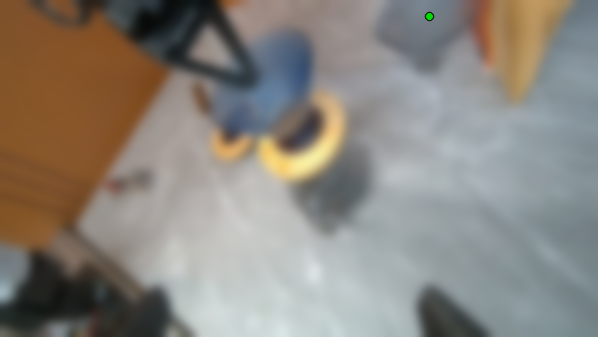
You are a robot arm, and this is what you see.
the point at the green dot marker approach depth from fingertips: 30.6 cm.
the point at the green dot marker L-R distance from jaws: Right by 17.9 cm.
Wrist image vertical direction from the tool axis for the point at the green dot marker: Up.
